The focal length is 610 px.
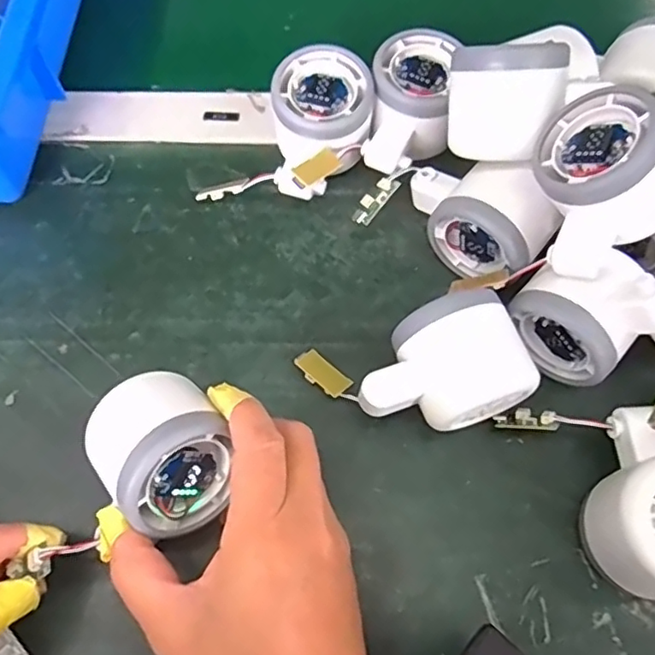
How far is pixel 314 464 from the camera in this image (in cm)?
26.0

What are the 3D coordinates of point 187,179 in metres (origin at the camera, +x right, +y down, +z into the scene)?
(-0.088, -0.093, 0.383)

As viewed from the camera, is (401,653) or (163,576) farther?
(401,653)

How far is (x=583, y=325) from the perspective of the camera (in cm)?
29.9

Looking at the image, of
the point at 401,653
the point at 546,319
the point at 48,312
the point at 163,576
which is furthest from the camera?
the point at 48,312

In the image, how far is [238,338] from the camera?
13.52 inches

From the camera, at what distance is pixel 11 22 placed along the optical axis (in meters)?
0.33

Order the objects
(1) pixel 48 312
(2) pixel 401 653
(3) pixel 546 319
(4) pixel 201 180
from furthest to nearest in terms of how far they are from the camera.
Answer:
(4) pixel 201 180 → (1) pixel 48 312 → (3) pixel 546 319 → (2) pixel 401 653

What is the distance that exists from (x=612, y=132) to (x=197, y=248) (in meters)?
0.23

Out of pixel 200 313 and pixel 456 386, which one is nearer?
pixel 456 386

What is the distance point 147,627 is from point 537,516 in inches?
7.46

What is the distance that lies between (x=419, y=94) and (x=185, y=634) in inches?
11.64

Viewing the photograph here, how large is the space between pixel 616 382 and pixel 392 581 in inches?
6.26

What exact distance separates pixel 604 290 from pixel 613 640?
6.43 inches

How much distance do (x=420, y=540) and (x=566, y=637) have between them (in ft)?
0.26

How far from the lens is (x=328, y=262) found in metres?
0.36

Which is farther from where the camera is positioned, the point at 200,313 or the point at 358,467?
the point at 200,313

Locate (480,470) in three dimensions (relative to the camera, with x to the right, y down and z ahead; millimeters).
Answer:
(79, 74, 315)

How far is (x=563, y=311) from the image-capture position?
303 mm

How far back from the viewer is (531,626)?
0.28 metres

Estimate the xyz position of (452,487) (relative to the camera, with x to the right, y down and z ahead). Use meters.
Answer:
(0.064, 0.082, 0.311)

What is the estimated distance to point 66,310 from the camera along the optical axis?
13.67 inches

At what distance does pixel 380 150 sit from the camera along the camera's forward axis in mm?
356
